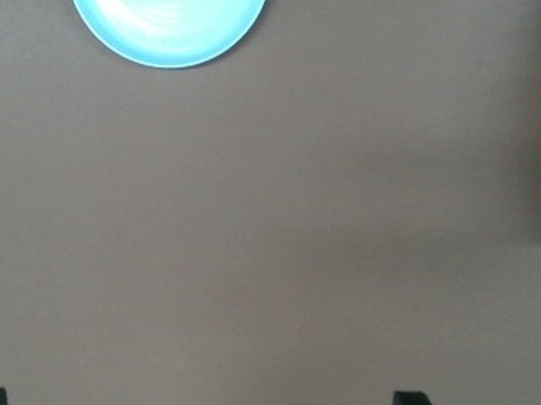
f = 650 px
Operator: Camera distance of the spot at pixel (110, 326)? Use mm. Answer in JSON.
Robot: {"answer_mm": 657}
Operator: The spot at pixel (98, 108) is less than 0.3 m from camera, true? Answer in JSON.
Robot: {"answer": false}
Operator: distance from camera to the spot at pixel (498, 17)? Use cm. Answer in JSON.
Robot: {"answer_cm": 60.9}
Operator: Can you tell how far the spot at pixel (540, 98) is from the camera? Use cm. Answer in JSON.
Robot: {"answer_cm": 62.6}
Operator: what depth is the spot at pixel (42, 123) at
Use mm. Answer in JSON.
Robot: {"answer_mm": 613}
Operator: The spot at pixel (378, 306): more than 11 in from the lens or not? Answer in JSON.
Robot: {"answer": true}
